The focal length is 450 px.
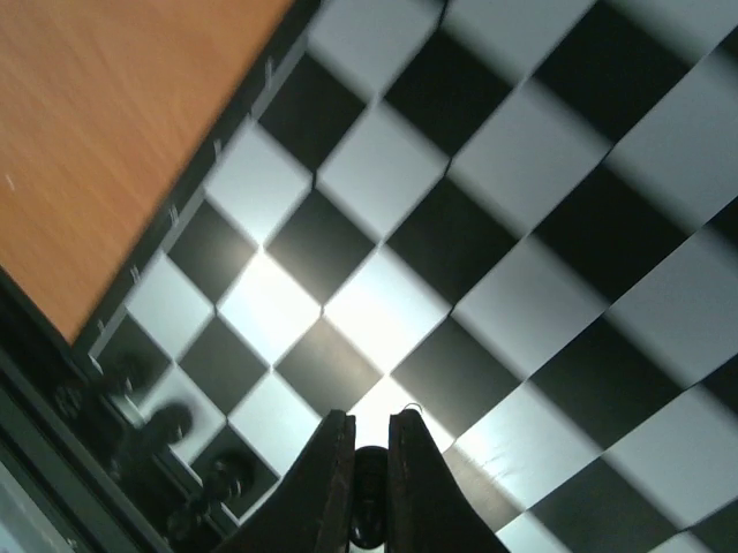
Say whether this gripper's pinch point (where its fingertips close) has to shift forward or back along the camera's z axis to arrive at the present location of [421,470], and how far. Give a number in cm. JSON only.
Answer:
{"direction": "back", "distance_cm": 2.9}

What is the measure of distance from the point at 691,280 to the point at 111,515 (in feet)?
0.92

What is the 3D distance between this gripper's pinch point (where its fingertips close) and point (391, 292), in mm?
62

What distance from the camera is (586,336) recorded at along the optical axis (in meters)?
0.13

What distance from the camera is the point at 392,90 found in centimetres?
14.1

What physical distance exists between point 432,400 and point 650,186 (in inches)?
3.61

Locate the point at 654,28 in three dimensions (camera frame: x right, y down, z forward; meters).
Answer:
(0.075, -0.066, 0.118)

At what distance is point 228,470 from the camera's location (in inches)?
6.91

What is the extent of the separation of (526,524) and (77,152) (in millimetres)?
237

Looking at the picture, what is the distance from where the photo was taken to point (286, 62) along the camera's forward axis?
0.496 feet

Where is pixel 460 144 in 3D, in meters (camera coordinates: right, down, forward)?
(0.028, -0.040, 0.137)

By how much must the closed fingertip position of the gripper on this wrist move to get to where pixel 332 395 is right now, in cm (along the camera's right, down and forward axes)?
(-1.4, 0.9, 6.7)

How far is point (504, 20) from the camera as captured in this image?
12.9cm

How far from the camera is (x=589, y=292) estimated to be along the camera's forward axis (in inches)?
5.21

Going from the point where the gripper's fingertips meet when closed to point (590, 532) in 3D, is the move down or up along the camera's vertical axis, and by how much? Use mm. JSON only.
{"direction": "down", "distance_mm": 48}

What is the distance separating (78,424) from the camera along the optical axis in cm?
23.8

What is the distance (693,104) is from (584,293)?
0.187 feet

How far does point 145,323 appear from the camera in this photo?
184 mm

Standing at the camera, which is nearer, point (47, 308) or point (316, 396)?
point (316, 396)

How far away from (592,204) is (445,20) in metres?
0.07

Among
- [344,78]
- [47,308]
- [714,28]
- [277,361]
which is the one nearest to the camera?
[714,28]

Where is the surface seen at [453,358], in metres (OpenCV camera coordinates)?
(0.027, 0.027, 0.147)

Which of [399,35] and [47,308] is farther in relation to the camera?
[47,308]

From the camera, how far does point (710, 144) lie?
4.65 inches

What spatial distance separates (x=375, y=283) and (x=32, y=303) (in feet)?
0.68

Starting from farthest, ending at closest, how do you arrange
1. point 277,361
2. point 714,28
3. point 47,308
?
1. point 47,308
2. point 277,361
3. point 714,28

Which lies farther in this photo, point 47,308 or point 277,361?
point 47,308
